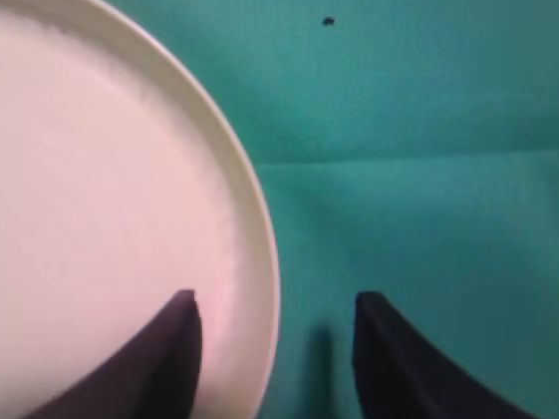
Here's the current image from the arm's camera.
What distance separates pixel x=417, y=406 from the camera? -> about 2.9 inches
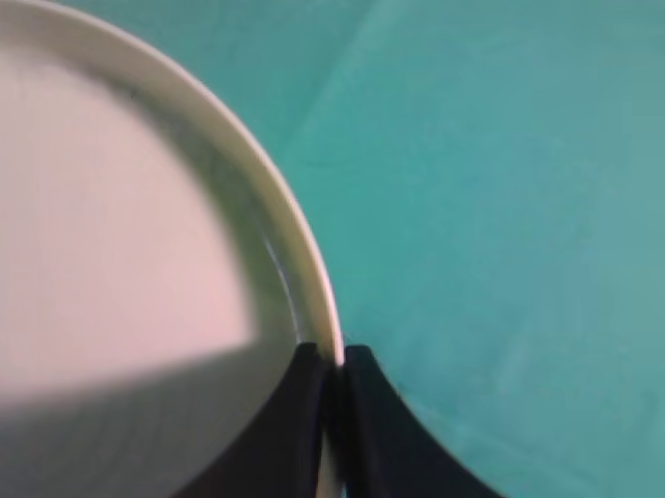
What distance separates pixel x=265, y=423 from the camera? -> about 3.2 inches
